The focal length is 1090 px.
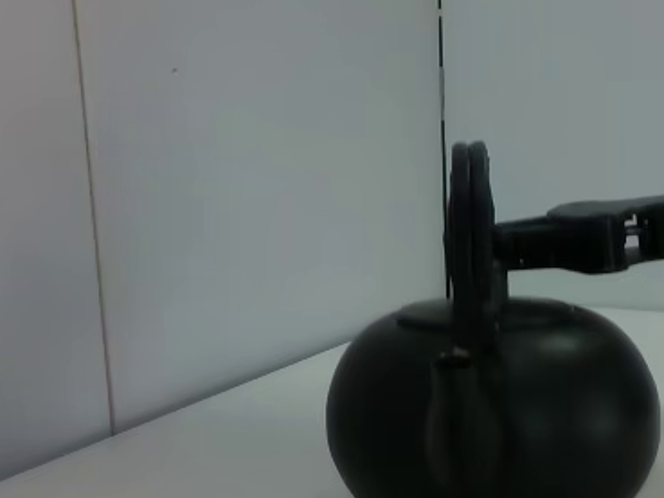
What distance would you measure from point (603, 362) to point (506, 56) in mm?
537

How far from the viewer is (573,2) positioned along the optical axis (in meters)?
0.88

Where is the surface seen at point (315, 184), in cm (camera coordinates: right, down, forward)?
(-1.2, -4.8, 81.3)

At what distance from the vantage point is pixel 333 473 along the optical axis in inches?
22.05

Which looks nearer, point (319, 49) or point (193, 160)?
point (193, 160)

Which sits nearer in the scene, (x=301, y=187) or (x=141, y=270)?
(x=141, y=270)

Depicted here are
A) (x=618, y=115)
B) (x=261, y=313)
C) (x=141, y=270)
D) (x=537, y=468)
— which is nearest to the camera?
(x=537, y=468)

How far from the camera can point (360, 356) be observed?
17.42 inches

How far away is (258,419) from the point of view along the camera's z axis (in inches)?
26.17

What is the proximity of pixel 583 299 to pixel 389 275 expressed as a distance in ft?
0.56

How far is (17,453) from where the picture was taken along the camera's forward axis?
60.2 centimetres

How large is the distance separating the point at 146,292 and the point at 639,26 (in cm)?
44.0

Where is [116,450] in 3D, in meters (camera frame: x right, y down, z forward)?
(-0.123, 0.115, 0.621)

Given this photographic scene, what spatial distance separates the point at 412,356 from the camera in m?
0.42

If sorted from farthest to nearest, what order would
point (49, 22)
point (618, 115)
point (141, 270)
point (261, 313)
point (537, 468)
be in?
1. point (618, 115)
2. point (261, 313)
3. point (141, 270)
4. point (49, 22)
5. point (537, 468)

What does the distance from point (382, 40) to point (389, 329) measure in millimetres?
473

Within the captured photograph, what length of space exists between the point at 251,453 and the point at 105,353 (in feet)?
0.38

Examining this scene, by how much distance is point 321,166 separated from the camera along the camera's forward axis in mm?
815

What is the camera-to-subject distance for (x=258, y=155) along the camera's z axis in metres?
0.76

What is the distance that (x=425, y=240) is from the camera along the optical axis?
95.0 centimetres

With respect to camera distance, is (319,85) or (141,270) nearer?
(141,270)

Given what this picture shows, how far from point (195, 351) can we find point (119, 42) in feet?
0.67

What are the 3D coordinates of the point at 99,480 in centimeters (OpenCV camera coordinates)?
(-12.2, 12.3, 57.4)
